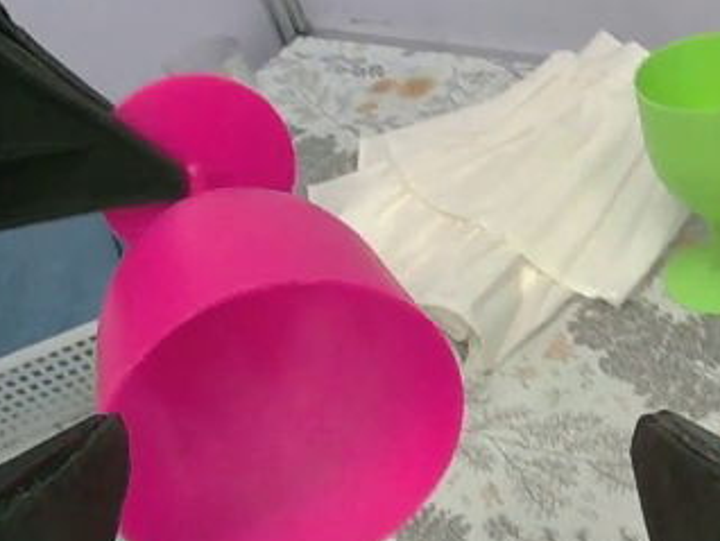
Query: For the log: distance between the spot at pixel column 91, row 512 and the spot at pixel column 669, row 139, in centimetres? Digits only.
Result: 44.8
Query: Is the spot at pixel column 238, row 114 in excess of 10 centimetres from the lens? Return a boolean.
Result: true
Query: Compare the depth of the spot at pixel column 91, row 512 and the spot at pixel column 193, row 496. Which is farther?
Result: spot at pixel column 193, row 496
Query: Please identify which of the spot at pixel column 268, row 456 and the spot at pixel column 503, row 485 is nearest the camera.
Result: spot at pixel column 268, row 456
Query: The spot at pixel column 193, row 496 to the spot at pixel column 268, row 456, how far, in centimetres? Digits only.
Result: 2.0
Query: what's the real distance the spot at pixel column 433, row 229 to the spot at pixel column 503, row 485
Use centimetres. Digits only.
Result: 22.2
